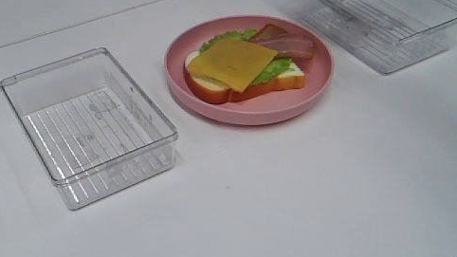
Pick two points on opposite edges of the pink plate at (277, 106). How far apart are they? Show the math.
True size: about 20.5 cm
Opposite edges: (166, 70), (332, 70)
Size in the image = 332 - 166 = 166 px
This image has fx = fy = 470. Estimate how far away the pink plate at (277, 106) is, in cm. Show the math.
Depth = focal length * true size / size in the image = 470 * 20.5 / 166 = 58.0 cm
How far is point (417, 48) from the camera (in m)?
0.61
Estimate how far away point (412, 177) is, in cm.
48.7
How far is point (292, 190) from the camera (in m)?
0.48
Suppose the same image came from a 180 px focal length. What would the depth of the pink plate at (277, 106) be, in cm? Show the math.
Depth = focal length * true size / size in the image = 180 * 20.5 / 166 = 22.2 cm
